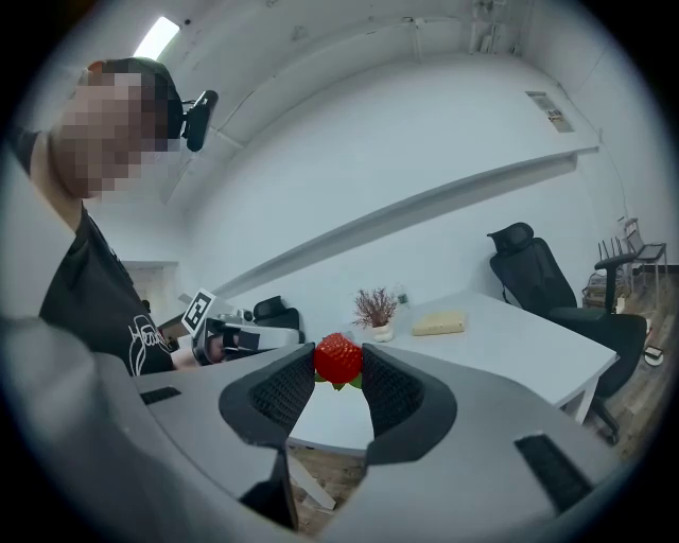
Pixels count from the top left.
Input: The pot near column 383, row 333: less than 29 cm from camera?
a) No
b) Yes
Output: a
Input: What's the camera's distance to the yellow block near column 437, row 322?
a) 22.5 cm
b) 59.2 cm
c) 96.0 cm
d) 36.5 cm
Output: b
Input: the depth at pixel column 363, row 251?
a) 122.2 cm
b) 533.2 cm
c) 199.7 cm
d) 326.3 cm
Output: a
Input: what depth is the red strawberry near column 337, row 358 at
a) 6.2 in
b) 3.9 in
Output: b
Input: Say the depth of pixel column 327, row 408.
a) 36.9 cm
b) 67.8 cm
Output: a
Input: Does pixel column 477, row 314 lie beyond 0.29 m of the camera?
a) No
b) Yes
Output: b
